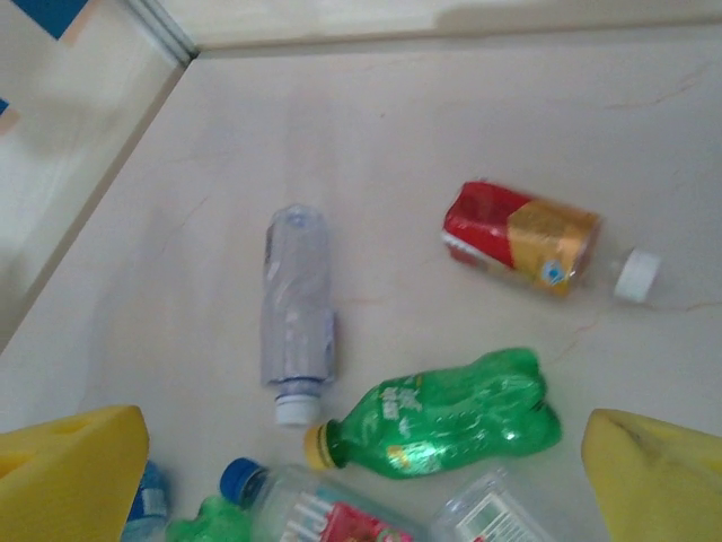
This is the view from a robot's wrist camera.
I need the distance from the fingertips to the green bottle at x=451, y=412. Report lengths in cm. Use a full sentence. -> Distance from the claw tips to the green bottle at x=451, y=412 is estimated at 17.1 centimetres.
